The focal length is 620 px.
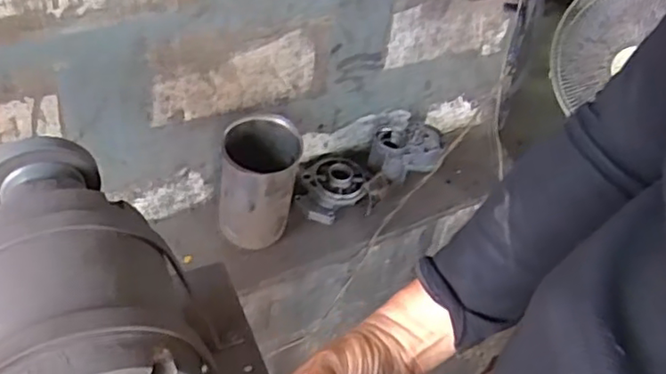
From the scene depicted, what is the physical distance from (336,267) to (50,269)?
0.72m

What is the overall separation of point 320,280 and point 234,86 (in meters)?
0.38

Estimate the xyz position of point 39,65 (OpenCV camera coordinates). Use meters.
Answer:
(-0.372, -0.154, 0.789)

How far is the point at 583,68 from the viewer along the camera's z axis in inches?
56.52

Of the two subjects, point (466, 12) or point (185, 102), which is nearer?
point (185, 102)

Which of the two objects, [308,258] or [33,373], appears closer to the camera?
[33,373]

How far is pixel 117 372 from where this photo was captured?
38.2cm

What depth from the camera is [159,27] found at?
842mm

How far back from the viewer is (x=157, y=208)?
1.05m

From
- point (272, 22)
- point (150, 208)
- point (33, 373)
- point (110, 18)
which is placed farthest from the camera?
point (150, 208)

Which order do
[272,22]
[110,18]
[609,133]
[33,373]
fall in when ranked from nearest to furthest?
1. [33,373]
2. [609,133]
3. [110,18]
4. [272,22]

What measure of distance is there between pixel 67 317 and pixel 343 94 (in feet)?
2.55

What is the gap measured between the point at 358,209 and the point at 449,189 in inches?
8.11

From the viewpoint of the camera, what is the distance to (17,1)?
72.8 cm

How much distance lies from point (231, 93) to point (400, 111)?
1.250 feet

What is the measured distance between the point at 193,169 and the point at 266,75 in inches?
7.93

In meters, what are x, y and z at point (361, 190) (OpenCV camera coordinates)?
(0.051, 0.006, 1.123)

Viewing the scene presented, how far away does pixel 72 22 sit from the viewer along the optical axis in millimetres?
777

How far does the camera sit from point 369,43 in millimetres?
1062

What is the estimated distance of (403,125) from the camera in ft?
4.09

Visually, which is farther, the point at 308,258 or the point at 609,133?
the point at 308,258

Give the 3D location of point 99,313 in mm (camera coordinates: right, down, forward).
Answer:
(-152, 82, 403)

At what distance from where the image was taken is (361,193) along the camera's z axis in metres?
1.12
